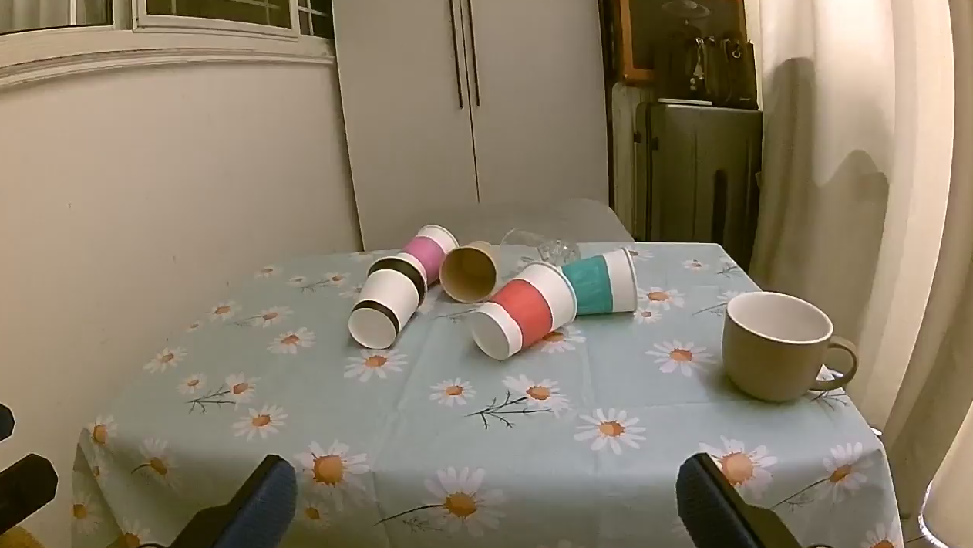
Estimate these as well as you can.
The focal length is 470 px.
If you're looking at the beige mug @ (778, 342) in the image and want to look at the teal-banded cup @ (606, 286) next, which way do you shift your gaze, left or right? -> left
Does nudging the beige mug on its right side, as the camera sees it, move it closer or farther, relative to the teal-banded cup? -> closer
Would a stick that only spans the distance from the camera to the teal-banded cup be long enough to touch the beige mug from the camera? -> yes
